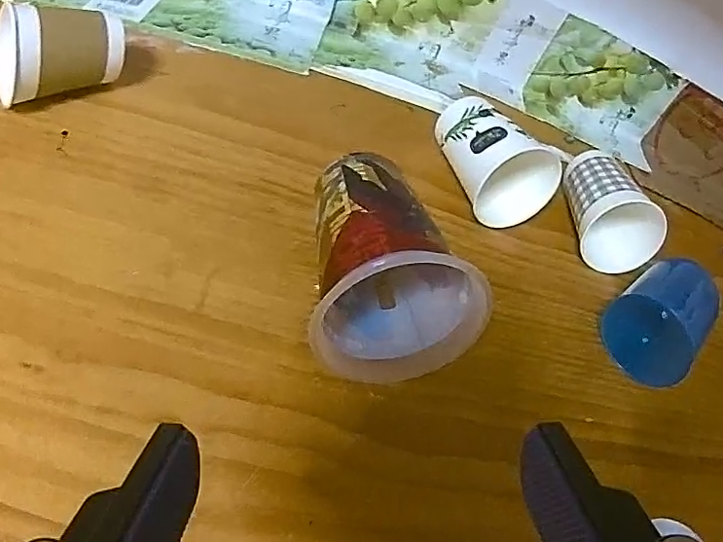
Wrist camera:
Input: Which lateral direction should the blue cup at column 657, row 326 be displaced in so that it is horizontally centred in the frame, the camera remaining stationary?
Output: left
Input: Locate the white cup at column 506, row 167 first; is the blue cup at column 657, row 326 on its left or right side in the image?
Output: right
Input: Compared to the blue cup at column 657, row 326, which way vertically is the white cup at column 506, row 167 in the image, down or up?
Output: up
